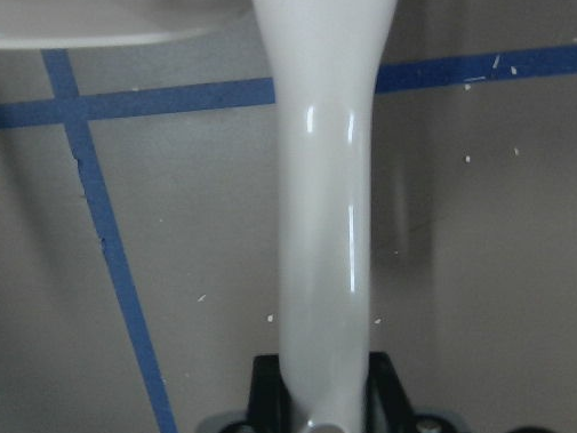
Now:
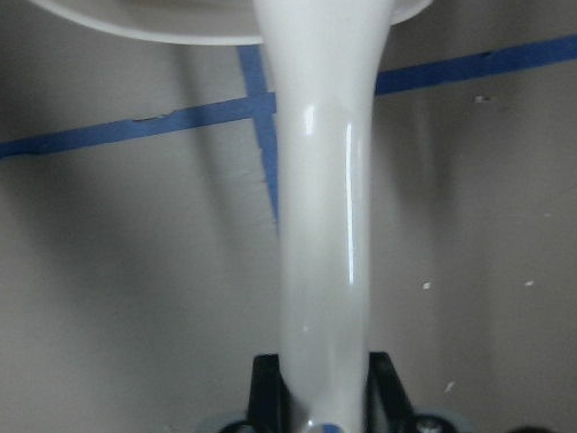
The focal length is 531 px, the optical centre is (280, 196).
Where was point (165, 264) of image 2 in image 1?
out of view
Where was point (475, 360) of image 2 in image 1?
hidden
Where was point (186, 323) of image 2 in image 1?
[6, 344]
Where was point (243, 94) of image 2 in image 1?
[50, 95]
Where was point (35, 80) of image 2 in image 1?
out of view
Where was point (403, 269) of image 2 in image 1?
[242, 298]
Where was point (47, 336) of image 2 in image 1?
out of view
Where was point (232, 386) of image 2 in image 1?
[63, 410]
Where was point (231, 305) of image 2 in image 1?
[55, 327]
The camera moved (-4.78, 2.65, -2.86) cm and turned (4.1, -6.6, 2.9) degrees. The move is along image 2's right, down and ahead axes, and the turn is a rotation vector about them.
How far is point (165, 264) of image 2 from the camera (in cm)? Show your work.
Same point in image 1: out of view, so can't triangulate
Estimated depth ~ 28.3 cm
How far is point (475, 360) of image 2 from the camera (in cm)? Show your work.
Same point in image 1: hidden, so can't triangulate
Estimated depth ~ 27.7 cm
